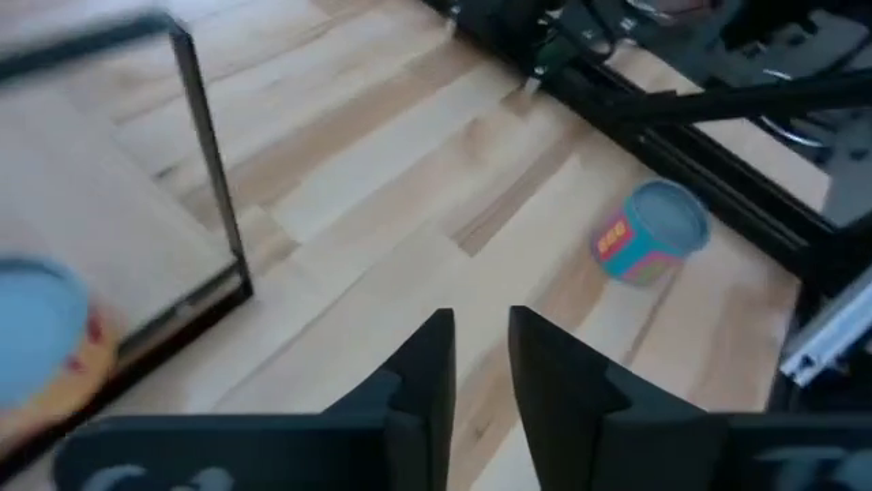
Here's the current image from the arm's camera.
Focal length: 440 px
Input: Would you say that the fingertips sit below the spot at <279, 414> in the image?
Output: no
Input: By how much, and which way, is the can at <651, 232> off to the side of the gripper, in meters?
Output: 0.135 m to the right
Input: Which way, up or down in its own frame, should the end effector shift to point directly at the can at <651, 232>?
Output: down
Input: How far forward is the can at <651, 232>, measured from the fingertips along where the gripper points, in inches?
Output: 7.6 in
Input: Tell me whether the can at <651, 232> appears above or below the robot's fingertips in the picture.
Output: above
